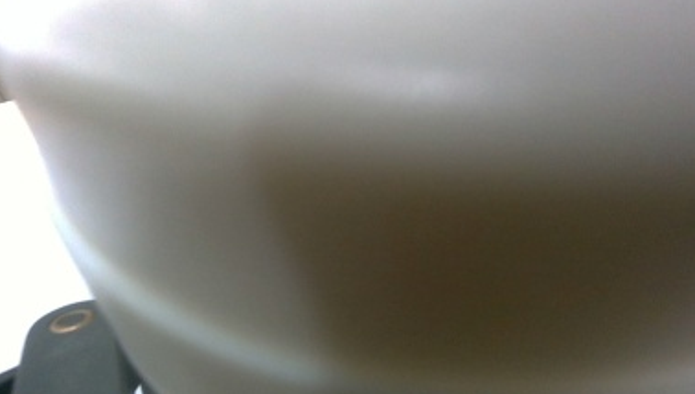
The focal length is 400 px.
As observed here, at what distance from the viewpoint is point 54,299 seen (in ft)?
0.454

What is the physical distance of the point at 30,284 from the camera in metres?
0.143

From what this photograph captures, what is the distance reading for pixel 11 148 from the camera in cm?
20.6

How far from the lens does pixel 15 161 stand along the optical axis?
0.649 feet

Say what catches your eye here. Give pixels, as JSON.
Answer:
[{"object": "brass rivet", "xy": [70, 324]}]

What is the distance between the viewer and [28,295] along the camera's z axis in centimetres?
13.9

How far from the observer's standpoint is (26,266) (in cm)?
14.9

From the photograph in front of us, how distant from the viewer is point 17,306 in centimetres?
13.6

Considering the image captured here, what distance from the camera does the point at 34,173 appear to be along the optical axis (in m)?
0.191
